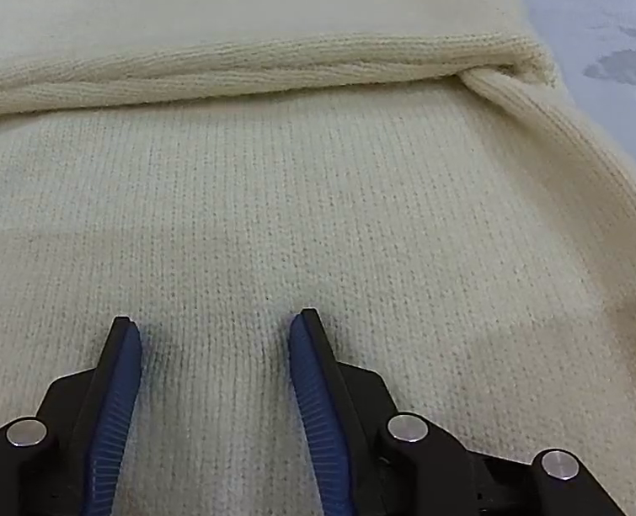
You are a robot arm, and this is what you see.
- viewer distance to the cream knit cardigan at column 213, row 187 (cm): 13.8
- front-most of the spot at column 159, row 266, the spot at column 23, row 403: spot at column 23, row 403
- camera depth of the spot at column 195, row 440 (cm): 9.9
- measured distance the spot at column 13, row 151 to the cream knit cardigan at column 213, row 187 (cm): 7.4
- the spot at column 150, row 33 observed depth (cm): 16.4
